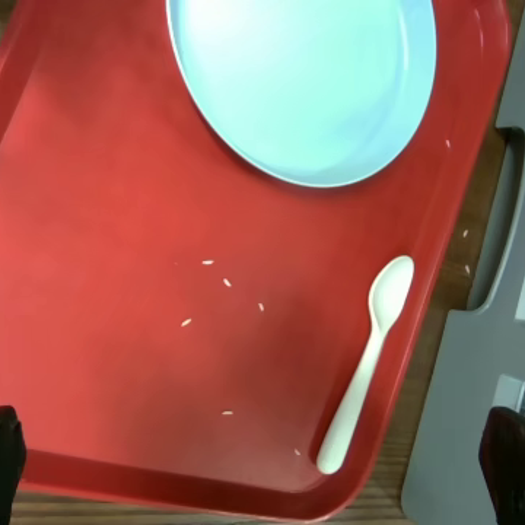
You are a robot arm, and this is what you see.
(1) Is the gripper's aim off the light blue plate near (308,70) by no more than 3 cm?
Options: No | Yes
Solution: No
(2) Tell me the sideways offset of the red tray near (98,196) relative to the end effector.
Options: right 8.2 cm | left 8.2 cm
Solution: left 8.2 cm
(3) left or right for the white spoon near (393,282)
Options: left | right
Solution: right
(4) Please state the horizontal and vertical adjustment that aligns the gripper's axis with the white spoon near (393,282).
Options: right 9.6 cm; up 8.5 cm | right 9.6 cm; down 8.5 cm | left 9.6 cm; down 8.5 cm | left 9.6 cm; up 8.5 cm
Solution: right 9.6 cm; down 8.5 cm
